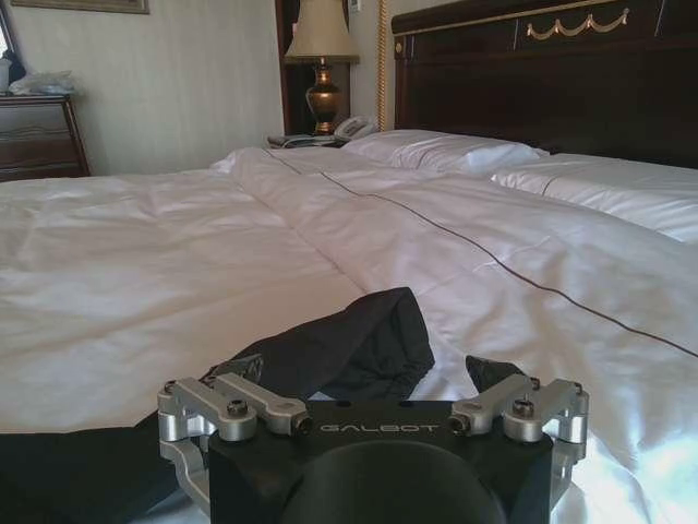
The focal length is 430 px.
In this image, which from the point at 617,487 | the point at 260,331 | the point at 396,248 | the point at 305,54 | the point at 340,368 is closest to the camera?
the point at 617,487

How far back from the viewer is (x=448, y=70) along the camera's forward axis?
6.136ft

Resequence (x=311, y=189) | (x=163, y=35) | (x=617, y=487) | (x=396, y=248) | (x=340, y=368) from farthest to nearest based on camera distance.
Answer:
(x=163, y=35) > (x=311, y=189) > (x=396, y=248) > (x=340, y=368) > (x=617, y=487)

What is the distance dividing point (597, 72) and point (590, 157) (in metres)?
0.287

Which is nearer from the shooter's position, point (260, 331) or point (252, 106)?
point (260, 331)

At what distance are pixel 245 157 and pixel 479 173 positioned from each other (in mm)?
828

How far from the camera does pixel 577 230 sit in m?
0.699

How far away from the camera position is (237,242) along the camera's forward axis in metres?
0.866

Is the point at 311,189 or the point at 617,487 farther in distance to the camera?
the point at 311,189

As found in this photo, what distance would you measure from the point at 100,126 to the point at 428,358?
3.486 meters

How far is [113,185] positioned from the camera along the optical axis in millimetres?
1424

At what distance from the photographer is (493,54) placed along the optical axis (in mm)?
1647

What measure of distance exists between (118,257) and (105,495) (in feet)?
1.846

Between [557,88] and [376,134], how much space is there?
30.08 inches

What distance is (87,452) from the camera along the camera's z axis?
393 mm

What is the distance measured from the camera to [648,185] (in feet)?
3.175

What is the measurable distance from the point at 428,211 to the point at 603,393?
1.650 ft

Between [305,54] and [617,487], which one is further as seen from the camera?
[305,54]

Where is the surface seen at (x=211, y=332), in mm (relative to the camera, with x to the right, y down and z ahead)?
(-177, 90, 571)

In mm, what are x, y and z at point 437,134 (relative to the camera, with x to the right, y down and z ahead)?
(405, -560, 1826)

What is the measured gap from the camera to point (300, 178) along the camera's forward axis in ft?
3.811

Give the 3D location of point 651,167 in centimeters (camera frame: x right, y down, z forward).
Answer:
(82.6, -26.2, 113.1)

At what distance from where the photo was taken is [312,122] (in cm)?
373.8
